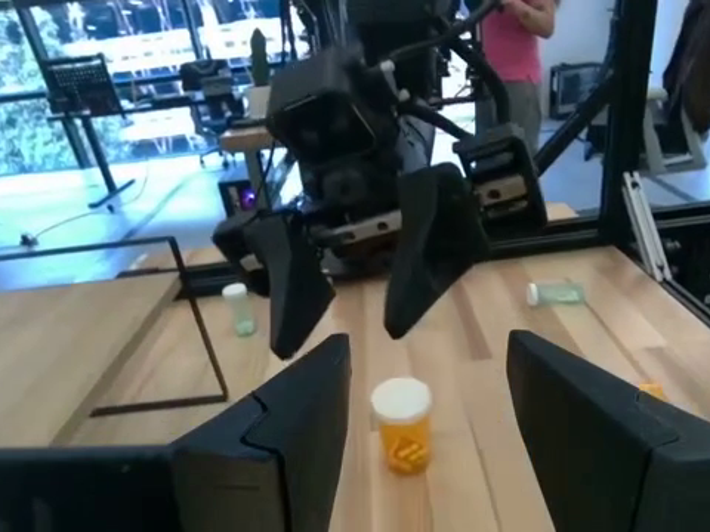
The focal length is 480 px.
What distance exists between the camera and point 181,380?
531mm

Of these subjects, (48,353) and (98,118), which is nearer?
(48,353)

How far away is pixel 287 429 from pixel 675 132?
2.491 m

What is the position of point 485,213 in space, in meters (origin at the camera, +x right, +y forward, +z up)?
(0.068, 0.243, 0.027)

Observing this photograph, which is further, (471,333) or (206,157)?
(206,157)

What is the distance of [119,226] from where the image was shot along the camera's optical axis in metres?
3.375

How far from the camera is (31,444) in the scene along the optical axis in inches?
10.17

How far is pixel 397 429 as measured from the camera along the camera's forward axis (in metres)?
0.354

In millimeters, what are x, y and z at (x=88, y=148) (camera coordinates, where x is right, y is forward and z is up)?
(-2189, 4062, 967)

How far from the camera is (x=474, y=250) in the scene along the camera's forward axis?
0.788 feet

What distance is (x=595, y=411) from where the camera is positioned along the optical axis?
67mm

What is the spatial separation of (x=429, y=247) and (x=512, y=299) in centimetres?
40.4

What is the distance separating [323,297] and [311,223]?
4.4 cm

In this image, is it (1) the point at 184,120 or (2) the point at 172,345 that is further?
(1) the point at 184,120

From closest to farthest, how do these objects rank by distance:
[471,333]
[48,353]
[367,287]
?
[48,353] < [471,333] < [367,287]

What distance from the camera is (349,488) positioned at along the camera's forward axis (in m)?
0.376

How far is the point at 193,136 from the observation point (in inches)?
154.88

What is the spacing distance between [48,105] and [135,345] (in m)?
4.100

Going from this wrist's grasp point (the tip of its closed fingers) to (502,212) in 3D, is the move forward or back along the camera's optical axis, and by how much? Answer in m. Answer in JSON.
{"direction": "forward", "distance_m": 0.134}

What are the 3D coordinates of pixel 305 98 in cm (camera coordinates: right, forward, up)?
(-2.3, 23.1, 8.0)

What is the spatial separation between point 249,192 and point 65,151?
246.4 centimetres

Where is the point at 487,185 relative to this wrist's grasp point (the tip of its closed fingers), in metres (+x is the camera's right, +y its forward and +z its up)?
(0.049, 0.125, 0.060)

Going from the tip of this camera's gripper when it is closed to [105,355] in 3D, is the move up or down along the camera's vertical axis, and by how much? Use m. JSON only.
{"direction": "down", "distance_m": 0.040}

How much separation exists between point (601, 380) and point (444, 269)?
0.512 ft

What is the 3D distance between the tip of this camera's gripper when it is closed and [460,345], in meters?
0.426

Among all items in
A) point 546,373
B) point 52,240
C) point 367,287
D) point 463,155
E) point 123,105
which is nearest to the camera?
point 546,373

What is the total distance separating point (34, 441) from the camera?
0.260 m
